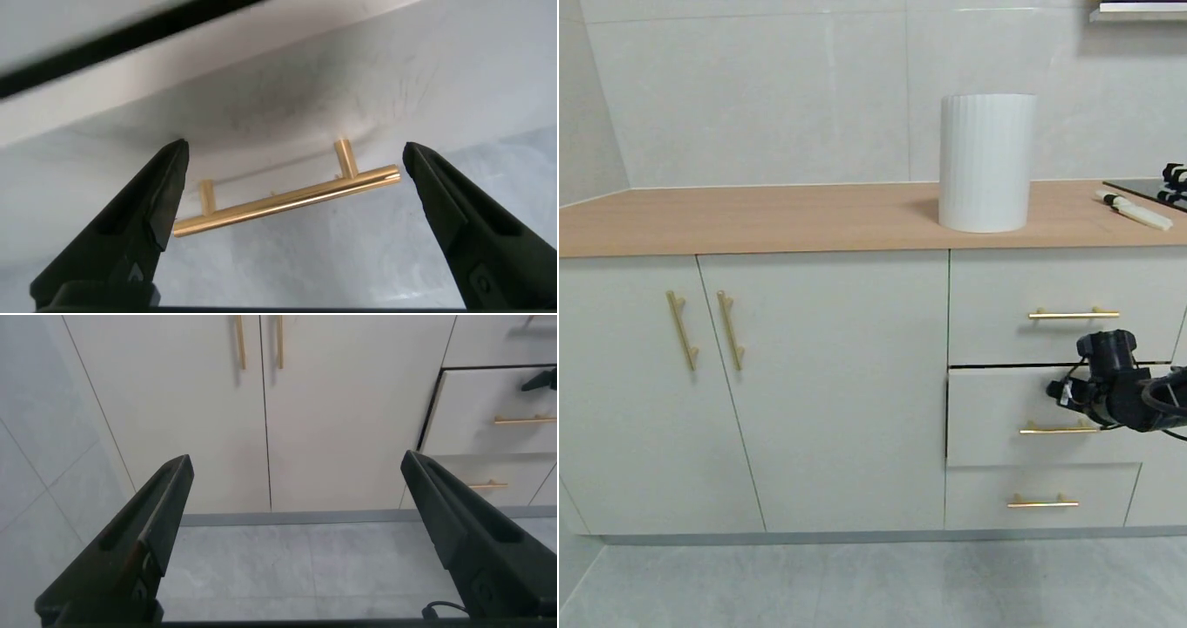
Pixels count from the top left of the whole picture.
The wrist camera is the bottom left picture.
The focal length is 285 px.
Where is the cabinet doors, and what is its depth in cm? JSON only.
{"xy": [260, 402], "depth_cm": 69.4}
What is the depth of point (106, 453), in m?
0.774
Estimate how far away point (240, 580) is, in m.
0.863
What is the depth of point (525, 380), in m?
0.666
